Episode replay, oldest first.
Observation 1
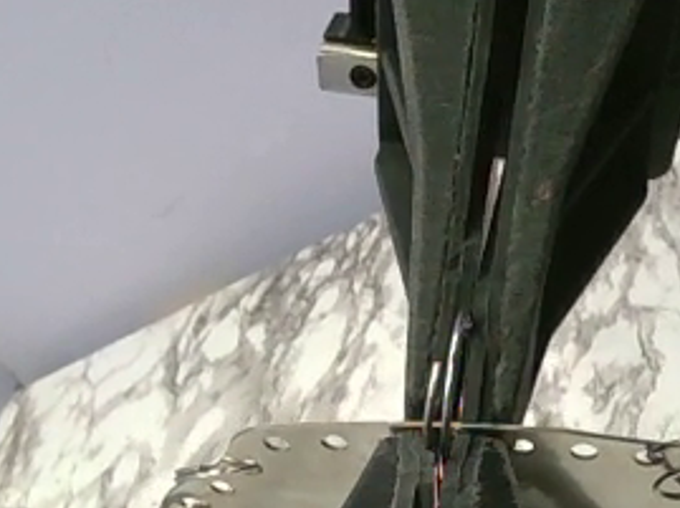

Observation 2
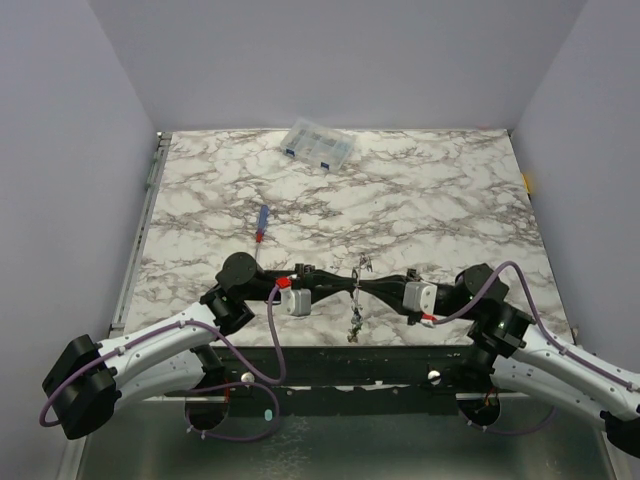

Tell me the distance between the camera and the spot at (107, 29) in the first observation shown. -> Close to 76.9 cm.
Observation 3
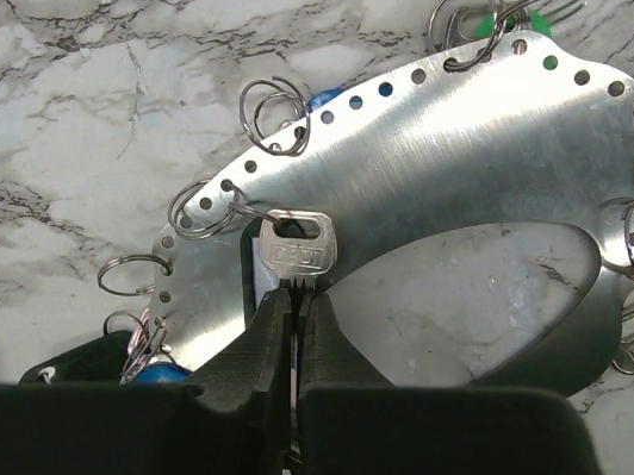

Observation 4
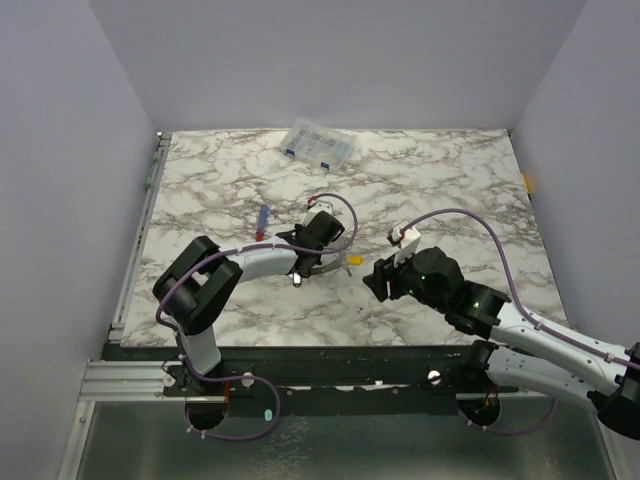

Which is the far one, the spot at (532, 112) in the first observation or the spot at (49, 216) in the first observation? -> The spot at (49, 216) in the first observation is farther.
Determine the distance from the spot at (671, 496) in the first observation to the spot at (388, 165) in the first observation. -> The distance is about 9.2 cm.
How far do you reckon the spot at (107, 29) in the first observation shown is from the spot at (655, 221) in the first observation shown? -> My estimate is 42.7 cm.
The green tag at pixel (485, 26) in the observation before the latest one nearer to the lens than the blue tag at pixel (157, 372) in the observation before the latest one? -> yes
